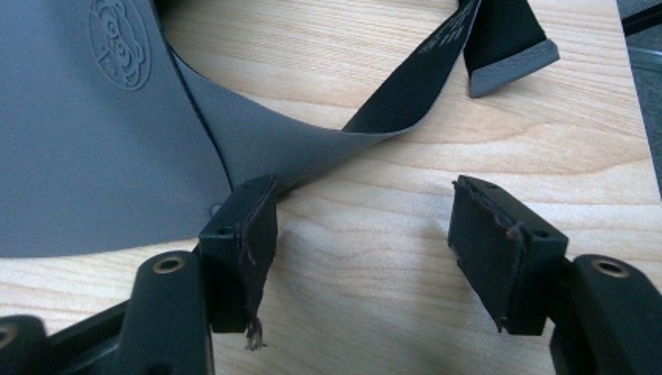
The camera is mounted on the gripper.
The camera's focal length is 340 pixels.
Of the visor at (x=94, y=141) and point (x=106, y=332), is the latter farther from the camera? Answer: Nope
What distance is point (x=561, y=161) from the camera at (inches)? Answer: It's about 4.9 in away.
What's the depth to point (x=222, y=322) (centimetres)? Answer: About 7.1 cm.
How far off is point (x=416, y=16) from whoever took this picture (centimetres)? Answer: The depth is 16.7 cm.
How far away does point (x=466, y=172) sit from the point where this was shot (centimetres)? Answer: About 12.2 cm.
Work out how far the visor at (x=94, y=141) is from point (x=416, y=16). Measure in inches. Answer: Roughly 5.9 in.
